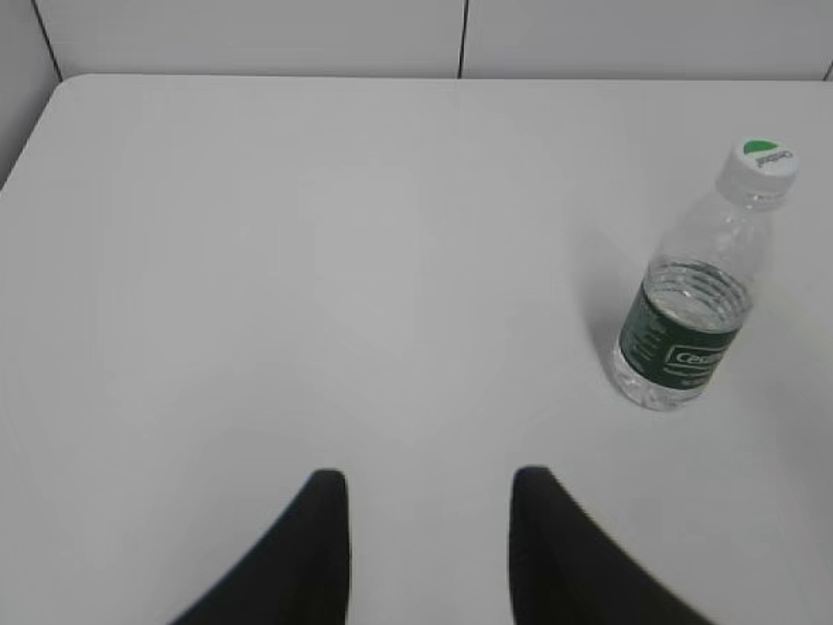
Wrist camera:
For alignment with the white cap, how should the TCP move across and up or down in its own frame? 6 in to the right; 1 in up
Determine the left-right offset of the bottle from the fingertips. 6 in to the right
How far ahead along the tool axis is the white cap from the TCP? 10 in
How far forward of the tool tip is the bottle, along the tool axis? 10 in
